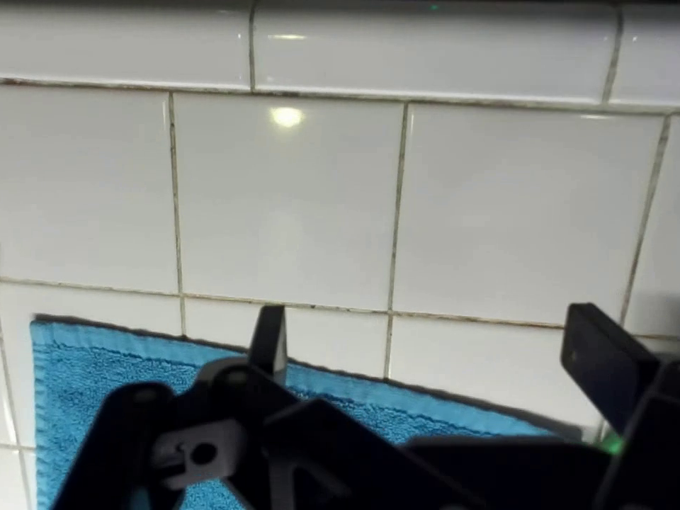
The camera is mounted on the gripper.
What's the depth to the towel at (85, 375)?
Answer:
Along the camera's viewing axis, the towel at (85, 375) is 29.9 cm out.
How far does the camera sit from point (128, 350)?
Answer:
Point (128, 350) lies at roughly 29.0 cm from the camera.
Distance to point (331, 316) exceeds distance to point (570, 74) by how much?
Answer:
The difference in camera distance, point (331, 316) minus point (570, 74), is 4.8 cm.
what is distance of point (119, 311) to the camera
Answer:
The range from the camera to point (119, 311) is 28.5 cm.
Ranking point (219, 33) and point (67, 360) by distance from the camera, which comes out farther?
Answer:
Out of point (219, 33) and point (67, 360), the one further from the camera is point (67, 360).
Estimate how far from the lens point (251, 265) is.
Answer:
From where the picture was taken, point (251, 265) is about 26.8 cm away.
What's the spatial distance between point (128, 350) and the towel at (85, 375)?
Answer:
Measured point to point, point (128, 350) and the towel at (85, 375) are 3.5 cm apart.
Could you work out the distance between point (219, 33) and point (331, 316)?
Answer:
The distance separating point (219, 33) and point (331, 316) is roughly 14.6 cm.
